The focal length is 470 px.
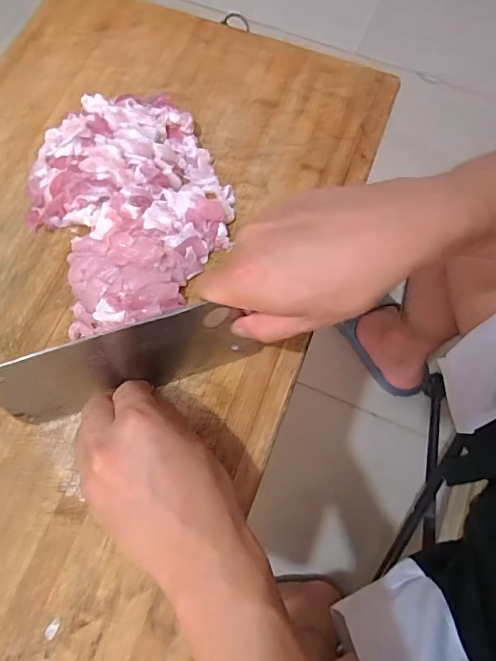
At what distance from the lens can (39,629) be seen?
0.312 meters

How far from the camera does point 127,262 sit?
0.381 meters

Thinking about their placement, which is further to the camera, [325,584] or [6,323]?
[325,584]

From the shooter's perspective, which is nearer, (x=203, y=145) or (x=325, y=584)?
(x=203, y=145)

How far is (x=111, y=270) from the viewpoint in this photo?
1.249ft

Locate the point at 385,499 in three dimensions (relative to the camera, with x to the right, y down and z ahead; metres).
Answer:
(0.232, 0.285, 0.785)

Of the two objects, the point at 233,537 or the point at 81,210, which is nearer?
the point at 233,537

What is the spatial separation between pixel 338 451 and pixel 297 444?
0.074 meters

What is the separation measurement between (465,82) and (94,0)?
90.6 centimetres

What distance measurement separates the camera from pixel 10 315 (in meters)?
0.384

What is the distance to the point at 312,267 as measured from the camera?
0.839 feet

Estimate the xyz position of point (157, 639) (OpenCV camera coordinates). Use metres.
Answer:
(-0.061, 0.207, 0.312)

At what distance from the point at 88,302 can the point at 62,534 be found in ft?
0.570

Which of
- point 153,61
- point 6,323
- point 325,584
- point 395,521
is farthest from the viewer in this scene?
point 395,521

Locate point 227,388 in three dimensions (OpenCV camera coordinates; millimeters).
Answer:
(-16, 46, 366)

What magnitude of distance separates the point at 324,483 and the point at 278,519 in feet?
0.328

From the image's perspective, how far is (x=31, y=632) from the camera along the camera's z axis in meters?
0.311

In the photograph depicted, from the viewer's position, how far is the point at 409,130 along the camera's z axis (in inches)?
41.94

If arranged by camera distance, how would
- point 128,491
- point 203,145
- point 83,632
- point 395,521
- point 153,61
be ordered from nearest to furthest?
point 128,491
point 83,632
point 203,145
point 153,61
point 395,521

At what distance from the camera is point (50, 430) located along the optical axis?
0.353 metres

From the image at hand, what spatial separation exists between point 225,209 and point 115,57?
9.18 inches

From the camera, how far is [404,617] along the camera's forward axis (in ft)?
1.344

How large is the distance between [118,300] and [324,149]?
24.2 cm
